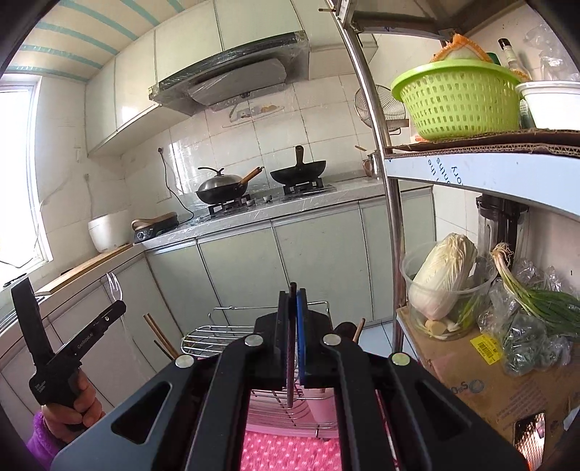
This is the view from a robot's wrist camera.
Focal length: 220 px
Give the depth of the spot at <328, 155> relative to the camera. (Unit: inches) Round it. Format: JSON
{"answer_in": 57}

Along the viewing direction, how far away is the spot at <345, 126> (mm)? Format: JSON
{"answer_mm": 1371}

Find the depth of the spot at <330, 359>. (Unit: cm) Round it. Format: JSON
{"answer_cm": 7}

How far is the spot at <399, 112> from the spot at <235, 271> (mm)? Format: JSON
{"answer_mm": 971}

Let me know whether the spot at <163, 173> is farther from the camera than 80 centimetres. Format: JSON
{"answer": true}

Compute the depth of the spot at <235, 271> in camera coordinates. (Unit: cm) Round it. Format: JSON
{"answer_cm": 109}

